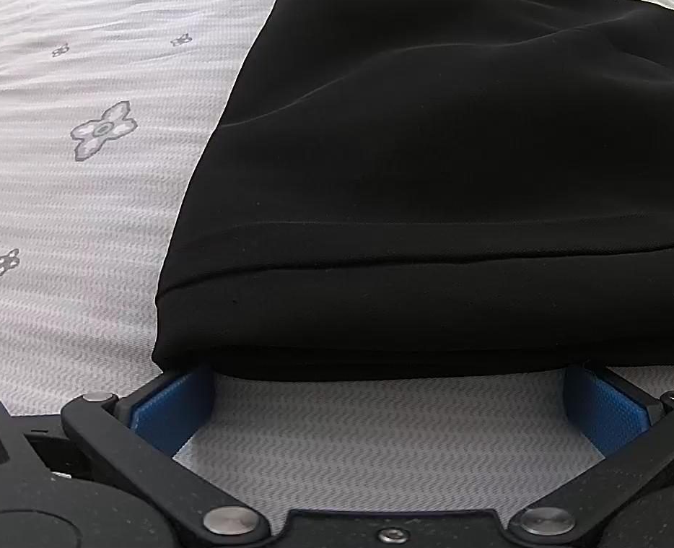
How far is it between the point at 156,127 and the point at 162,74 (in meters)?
0.047

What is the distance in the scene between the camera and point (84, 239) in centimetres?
20.5

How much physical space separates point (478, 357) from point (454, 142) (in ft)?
0.254

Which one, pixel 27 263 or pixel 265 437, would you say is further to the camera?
pixel 27 263

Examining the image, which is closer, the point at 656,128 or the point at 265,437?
the point at 265,437

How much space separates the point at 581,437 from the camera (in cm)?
14.3

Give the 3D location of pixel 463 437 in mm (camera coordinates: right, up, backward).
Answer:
(36, -48, -147)

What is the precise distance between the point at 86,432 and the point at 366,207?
0.117 meters

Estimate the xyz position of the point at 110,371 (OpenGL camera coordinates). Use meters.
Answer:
(-0.078, -0.034, -0.170)

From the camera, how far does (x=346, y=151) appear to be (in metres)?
0.188

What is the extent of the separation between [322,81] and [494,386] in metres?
0.146

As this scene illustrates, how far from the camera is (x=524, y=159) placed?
17.7 cm

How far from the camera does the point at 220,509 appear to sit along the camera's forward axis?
0.066 meters

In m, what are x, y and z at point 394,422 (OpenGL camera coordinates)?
(0.016, -0.043, -0.152)

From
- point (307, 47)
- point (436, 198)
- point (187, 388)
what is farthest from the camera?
point (307, 47)

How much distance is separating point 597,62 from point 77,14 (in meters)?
0.346

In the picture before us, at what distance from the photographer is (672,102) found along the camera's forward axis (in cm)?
18.0

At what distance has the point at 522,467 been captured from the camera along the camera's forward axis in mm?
140

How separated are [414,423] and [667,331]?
0.083 m

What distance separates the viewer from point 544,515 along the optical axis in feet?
0.199

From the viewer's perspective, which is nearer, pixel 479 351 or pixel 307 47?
pixel 479 351

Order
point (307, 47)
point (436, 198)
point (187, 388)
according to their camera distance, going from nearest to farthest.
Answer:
point (187, 388) → point (436, 198) → point (307, 47)

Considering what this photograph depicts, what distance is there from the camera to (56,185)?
0.225 meters
